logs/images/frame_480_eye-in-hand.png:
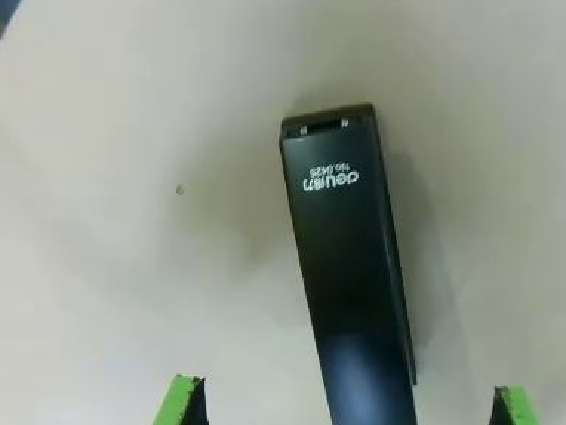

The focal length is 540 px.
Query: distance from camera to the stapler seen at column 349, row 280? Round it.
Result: about 16 cm
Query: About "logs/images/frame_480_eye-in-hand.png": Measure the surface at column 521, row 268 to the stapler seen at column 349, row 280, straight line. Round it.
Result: about 7 cm
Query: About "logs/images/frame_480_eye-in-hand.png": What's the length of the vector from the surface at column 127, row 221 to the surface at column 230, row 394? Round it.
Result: about 9 cm
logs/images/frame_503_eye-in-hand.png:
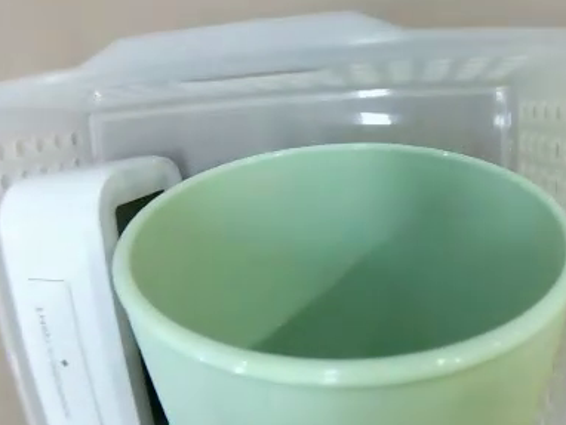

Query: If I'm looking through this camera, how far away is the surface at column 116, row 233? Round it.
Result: about 18 cm
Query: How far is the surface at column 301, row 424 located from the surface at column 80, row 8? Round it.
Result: about 24 cm
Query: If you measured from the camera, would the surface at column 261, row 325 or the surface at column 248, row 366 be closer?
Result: the surface at column 248, row 366
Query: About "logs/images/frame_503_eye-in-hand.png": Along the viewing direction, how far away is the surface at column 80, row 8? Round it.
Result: about 24 cm
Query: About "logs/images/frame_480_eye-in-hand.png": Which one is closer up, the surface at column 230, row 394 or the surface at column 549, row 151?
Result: the surface at column 549, row 151
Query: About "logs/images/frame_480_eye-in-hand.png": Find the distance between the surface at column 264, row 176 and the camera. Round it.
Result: about 19 cm
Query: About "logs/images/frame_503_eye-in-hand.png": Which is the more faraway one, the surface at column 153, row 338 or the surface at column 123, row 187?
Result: the surface at column 123, row 187
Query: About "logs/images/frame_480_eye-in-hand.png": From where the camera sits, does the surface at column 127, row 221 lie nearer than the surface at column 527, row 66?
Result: nope
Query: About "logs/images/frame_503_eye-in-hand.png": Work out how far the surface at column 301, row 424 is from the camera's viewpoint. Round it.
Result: about 7 cm
